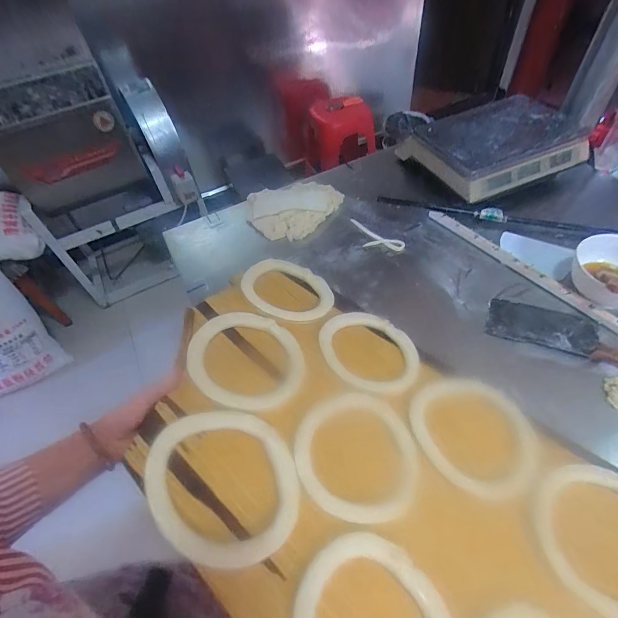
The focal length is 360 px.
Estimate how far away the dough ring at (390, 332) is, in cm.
59.4
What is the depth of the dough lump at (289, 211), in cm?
87.2
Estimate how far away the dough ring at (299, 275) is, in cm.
65.2
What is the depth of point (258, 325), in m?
0.521
